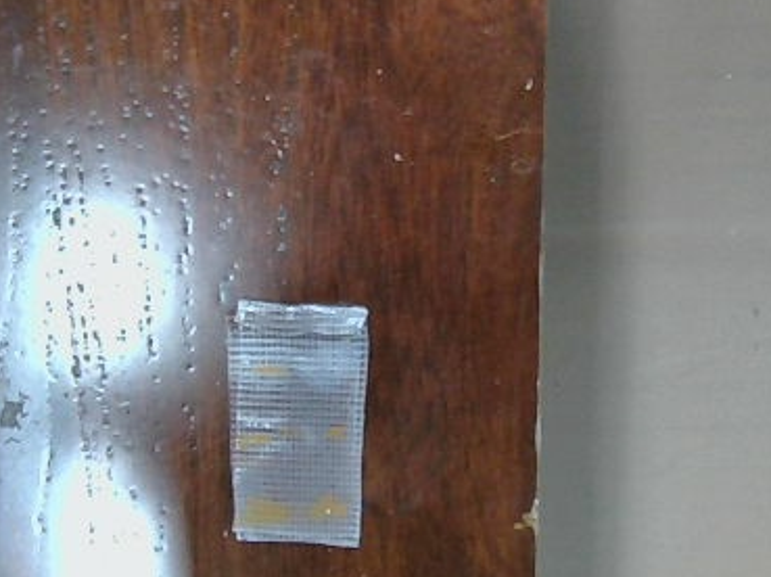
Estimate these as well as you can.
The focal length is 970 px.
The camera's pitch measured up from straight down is 10°.
